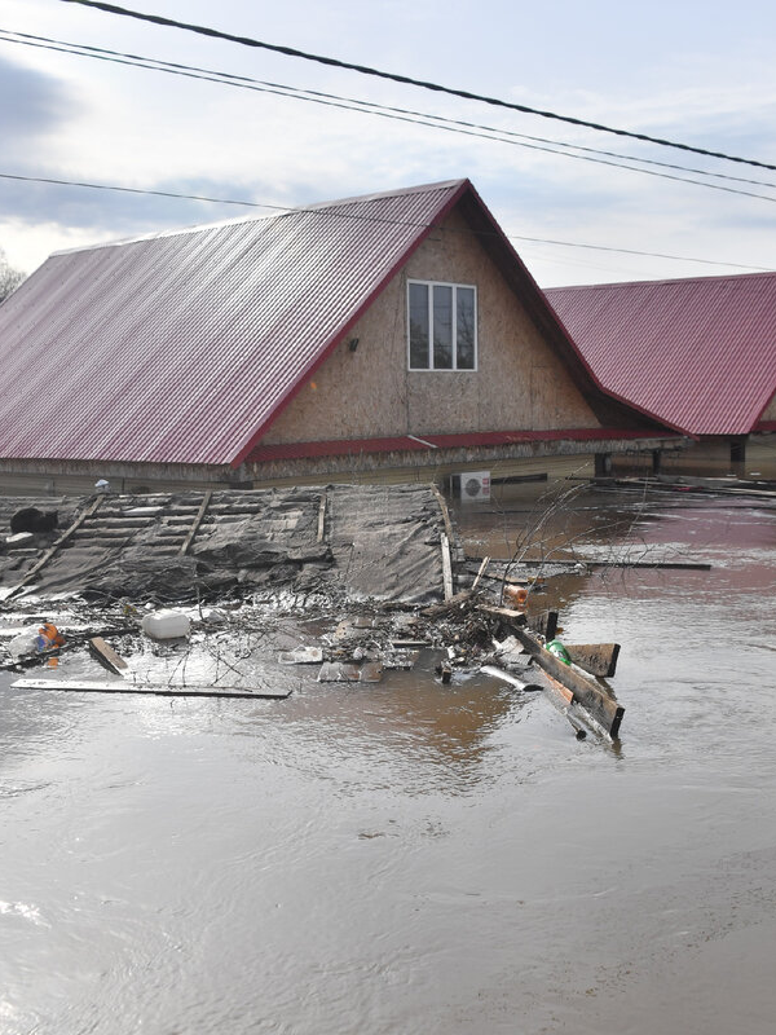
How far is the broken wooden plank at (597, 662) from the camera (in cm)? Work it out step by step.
Opposite edges: (568, 651), (620, 649)
Actual span ≈ 39.2 cm
Apparent span = sqrt((620 - 568)^2 + (651 - 649)^2) = 52 px
Focal length ≈ 1180 px
Depth = focal length * actual span / apparent span = 1180 * 39.2 / 52 = 889.5 cm
